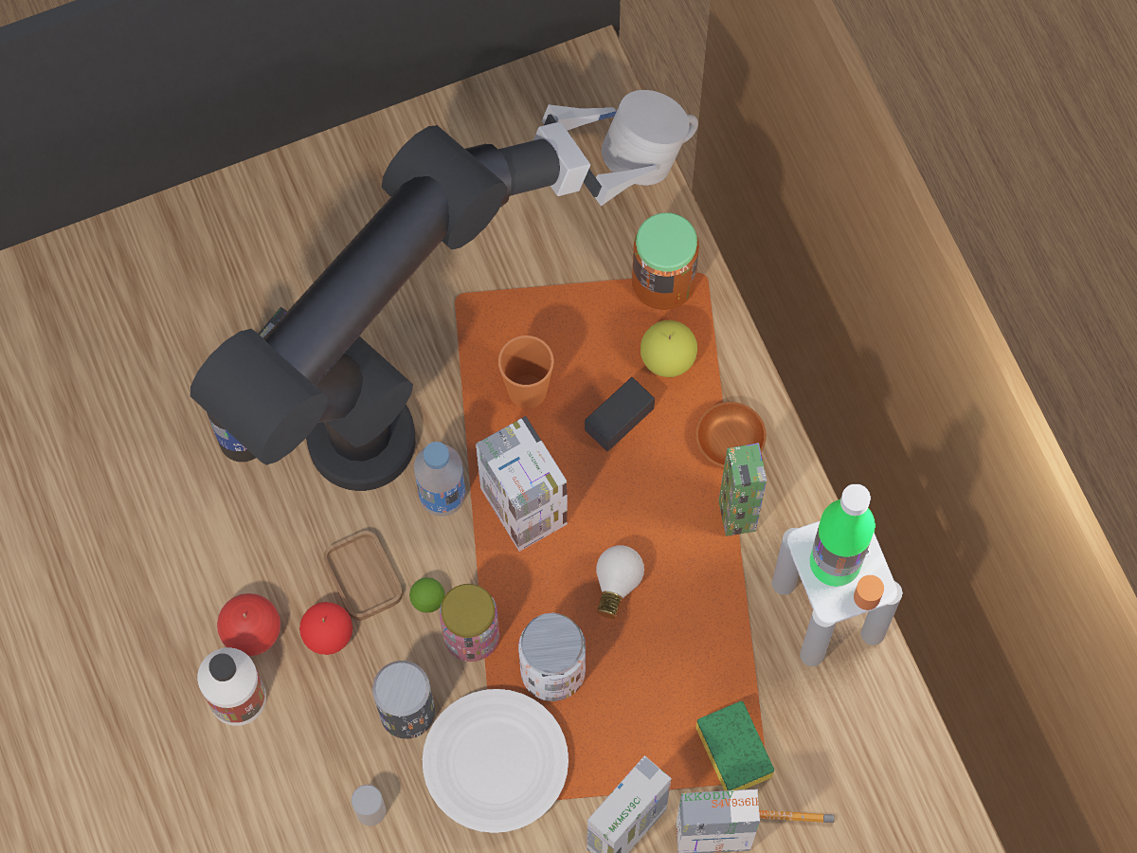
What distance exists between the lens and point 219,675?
9.654 ft

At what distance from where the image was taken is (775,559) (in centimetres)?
314.4

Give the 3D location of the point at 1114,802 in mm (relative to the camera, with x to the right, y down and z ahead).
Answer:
(651, 448, 3073)

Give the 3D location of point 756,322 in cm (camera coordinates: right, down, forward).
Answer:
(28.9, -16.0, 396.6)

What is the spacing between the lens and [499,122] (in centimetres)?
334.9

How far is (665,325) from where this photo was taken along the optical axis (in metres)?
3.183

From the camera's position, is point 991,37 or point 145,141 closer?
point 145,141

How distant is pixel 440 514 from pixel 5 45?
765mm

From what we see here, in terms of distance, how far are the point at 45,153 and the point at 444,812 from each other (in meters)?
0.926

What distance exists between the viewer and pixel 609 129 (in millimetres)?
3221

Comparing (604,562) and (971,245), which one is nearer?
(604,562)

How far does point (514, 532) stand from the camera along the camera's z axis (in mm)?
3096

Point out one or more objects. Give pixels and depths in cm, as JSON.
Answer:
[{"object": "jar", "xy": [665, 261], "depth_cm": 313.4}, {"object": "bottle", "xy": [842, 537], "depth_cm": 280.3}]

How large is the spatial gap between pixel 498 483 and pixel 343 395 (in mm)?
224

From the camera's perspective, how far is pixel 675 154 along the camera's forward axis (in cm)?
321.1

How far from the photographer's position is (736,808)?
2864 mm

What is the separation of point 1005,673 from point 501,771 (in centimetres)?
70.8
